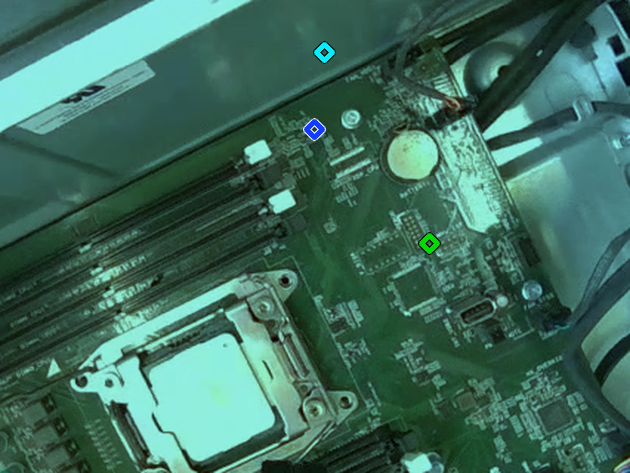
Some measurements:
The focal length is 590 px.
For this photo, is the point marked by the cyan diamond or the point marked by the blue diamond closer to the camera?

the point marked by the cyan diamond

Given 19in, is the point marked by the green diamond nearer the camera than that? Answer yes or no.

yes

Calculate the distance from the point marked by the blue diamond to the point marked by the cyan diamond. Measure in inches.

approx. 2.0in

